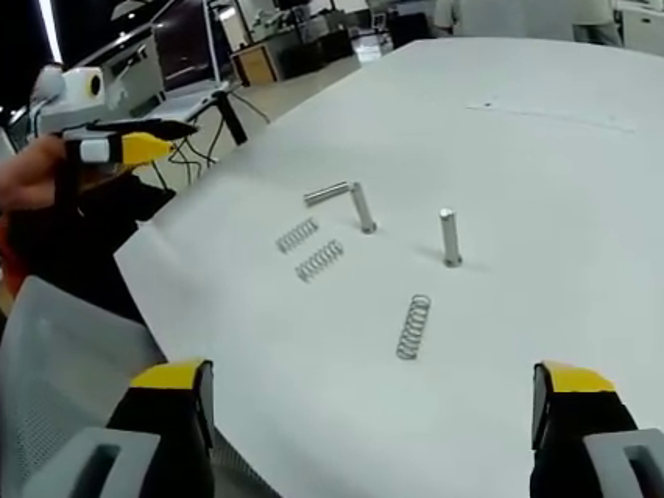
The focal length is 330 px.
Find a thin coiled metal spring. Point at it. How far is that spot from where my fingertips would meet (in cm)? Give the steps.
Where the fingertips would meet: at (376, 375), depth ≈ 12.5 cm
Thin coiled metal spring: at (307, 226), depth ≈ 39.0 cm
Forward = object depth - fingertip depth = 39.0 - 12.5 = 26.5 cm
Right of the fingertips ≈ -7.5 cm
Down from the fingertips ≈ -6.0 cm
Straight-line distance = √(forward² + right² + down²) = √(26.5² + (-7.5)² + (-6.0)²) = 28.2 cm
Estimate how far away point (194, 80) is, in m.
0.597
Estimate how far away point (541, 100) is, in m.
0.494
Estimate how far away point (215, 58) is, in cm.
52.6
